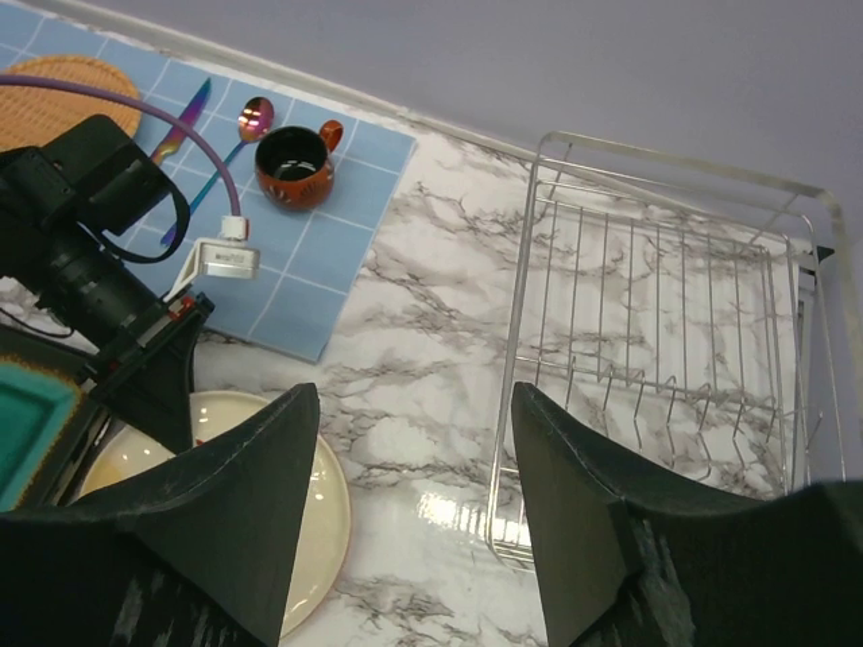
To get my fingers lined up with the cream-yellow plate near (130, 452), which way and how far do I move sideways?
left: 0.254 m
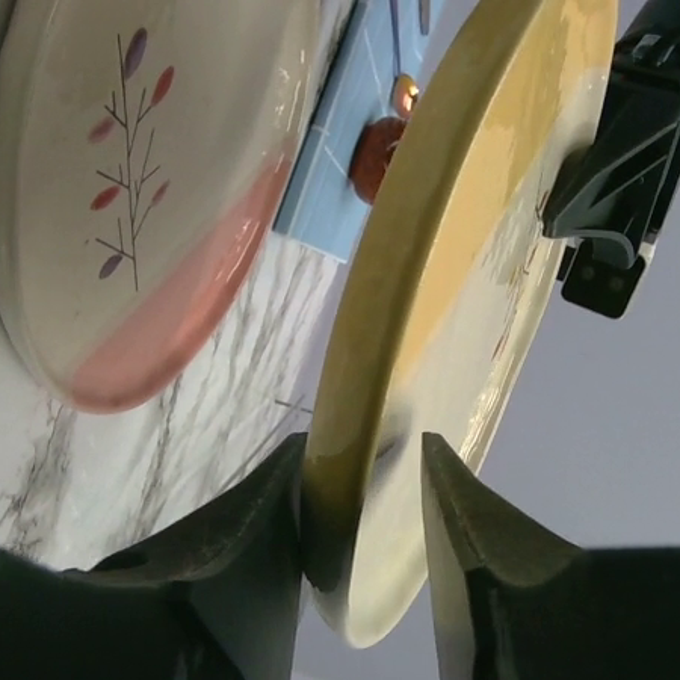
To get my fingers lined up with the yellow plate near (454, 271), which way and how far do I move sideways?
right: 0.024 m
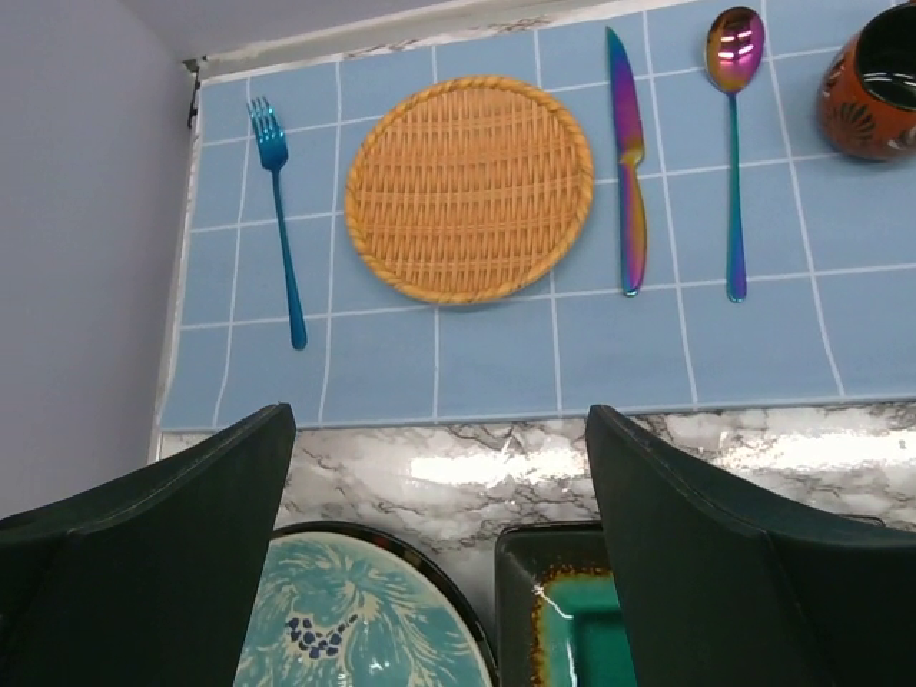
To get my fingers lined up with the woven disc, which way and how far do I move sideways?
right: 0.011 m
